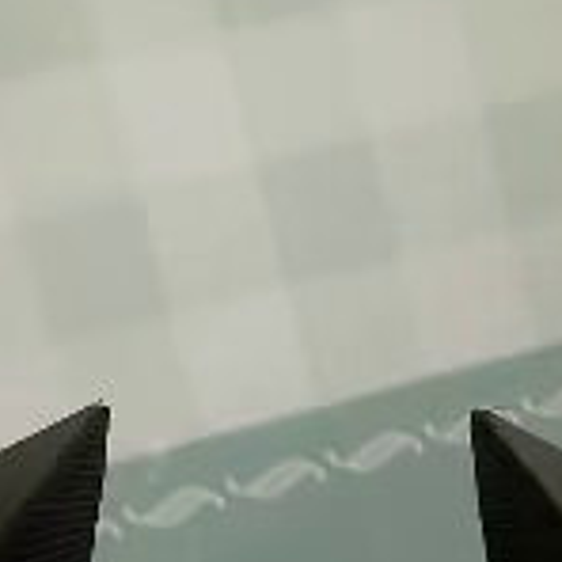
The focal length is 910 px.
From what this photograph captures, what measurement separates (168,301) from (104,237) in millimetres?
29

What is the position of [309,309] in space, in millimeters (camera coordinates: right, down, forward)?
(9, 10, 304)

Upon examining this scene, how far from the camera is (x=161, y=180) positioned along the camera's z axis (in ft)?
0.977

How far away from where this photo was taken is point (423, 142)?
30.6 centimetres

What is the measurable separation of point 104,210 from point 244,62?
0.066m

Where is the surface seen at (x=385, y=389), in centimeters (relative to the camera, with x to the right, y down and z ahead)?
(3.5, 3.7, 30.7)

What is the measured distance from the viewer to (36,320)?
0.296 m

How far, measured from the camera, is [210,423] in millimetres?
302

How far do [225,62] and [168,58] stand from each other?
0.060ft

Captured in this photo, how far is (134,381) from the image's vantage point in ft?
0.981

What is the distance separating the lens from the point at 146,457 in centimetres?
30.0

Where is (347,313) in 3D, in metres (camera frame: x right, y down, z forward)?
(0.022, 0.011, 0.305)

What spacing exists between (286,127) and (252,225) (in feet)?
0.113

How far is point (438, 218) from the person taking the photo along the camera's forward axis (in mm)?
307

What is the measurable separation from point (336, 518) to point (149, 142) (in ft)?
0.456

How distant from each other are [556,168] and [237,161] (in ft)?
0.357

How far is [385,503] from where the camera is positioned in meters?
0.307

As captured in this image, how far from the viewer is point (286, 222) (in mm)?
302
